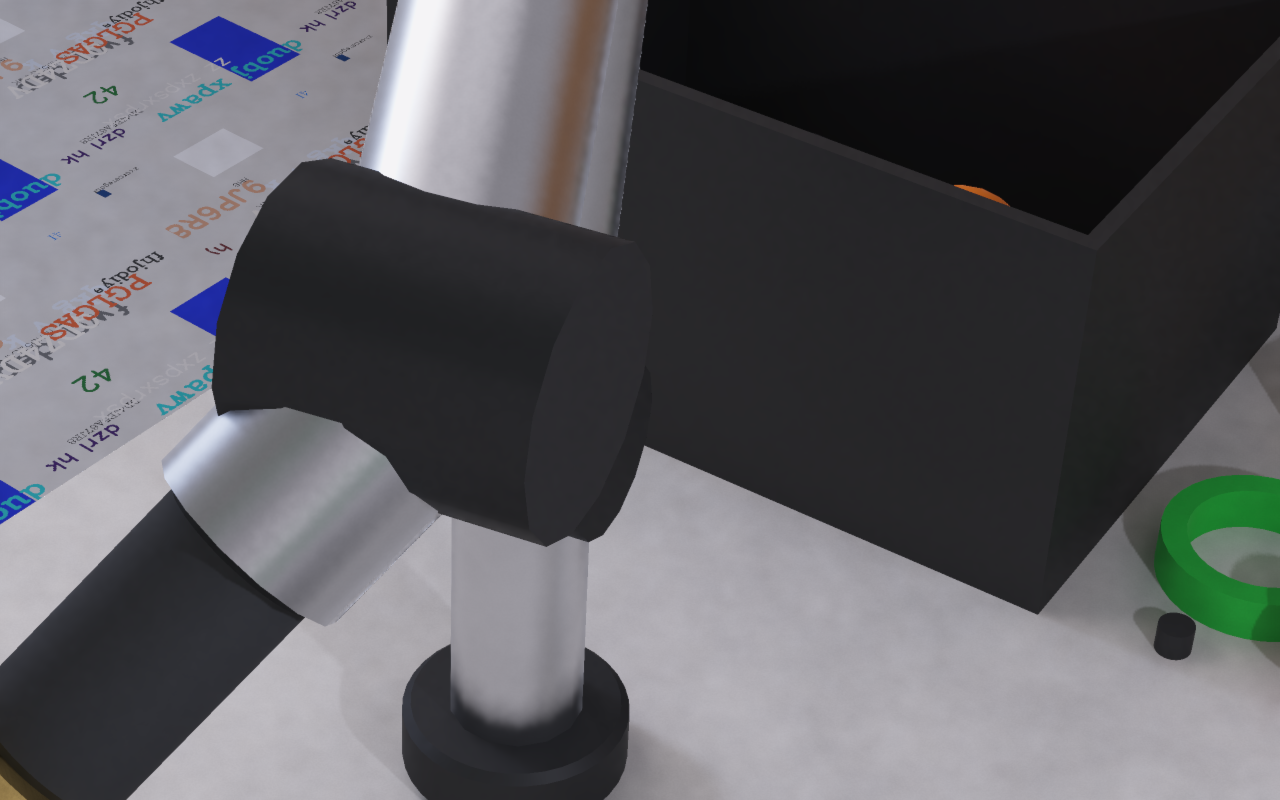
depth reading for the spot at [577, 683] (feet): 4
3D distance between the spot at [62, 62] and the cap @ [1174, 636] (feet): 7
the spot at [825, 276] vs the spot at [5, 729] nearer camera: spot at [5, 729]
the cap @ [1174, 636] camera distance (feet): 5
